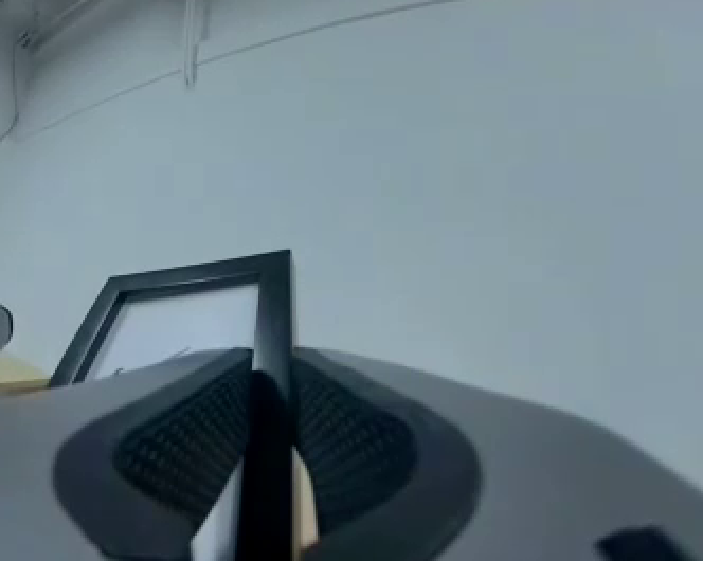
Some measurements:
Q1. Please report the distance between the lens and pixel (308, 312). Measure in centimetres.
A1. Close to 78.9 centimetres.

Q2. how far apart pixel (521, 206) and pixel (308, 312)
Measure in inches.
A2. They're about 22.0 inches apart.

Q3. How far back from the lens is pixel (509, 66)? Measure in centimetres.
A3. The camera is 73.1 centimetres from pixel (509, 66).

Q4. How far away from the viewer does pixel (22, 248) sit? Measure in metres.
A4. The depth is 1.004 metres.

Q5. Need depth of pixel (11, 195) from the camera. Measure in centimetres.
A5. The depth is 105.5 centimetres.

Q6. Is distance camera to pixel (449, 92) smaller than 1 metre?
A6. Yep.

